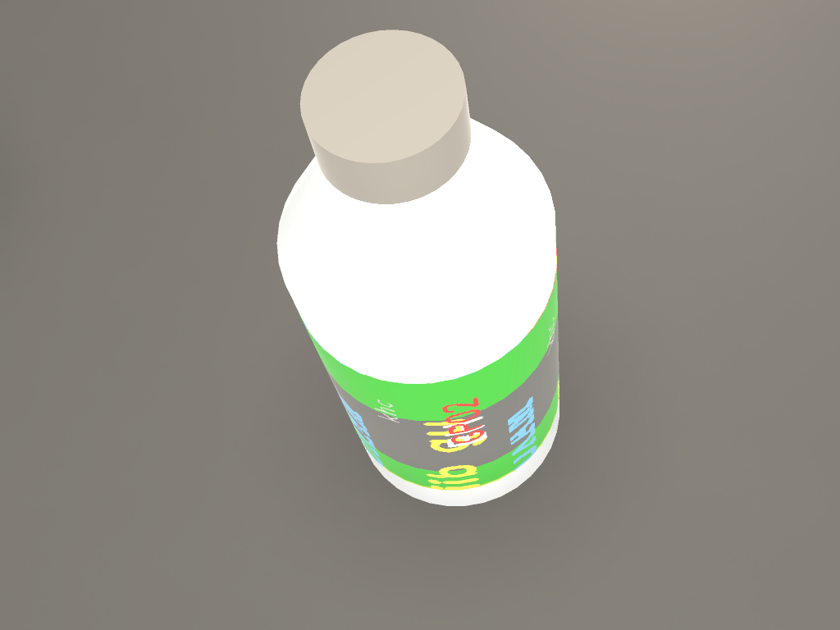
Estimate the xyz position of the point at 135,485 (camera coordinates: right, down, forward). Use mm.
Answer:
(-86, 52, 323)

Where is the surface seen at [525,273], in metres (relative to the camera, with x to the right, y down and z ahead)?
(0.022, -0.008, 0.217)

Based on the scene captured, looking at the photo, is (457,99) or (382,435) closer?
(457,99)

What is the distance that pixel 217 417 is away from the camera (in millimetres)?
330

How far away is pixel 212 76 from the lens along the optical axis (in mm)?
394

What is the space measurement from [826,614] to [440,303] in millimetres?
150

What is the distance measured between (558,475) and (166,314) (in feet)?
0.453

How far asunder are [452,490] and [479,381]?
70 millimetres

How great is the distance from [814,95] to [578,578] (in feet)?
0.599

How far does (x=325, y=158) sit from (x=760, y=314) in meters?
0.181

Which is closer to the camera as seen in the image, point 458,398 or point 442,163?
point 442,163

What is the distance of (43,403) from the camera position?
340mm

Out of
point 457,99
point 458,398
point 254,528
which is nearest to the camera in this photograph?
point 457,99

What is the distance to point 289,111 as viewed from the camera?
0.382 meters

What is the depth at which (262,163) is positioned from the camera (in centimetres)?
37.3

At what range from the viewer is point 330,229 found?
0.685 ft

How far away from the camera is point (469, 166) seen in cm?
20.4

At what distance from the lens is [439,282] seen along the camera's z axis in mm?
208

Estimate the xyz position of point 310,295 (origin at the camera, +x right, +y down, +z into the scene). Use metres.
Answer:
(-0.023, -0.004, 0.221)

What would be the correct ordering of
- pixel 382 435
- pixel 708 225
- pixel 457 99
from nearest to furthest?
1. pixel 457 99
2. pixel 382 435
3. pixel 708 225

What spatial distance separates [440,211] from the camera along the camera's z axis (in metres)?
0.201

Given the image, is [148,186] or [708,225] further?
[148,186]

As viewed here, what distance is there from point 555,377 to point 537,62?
0.476 feet
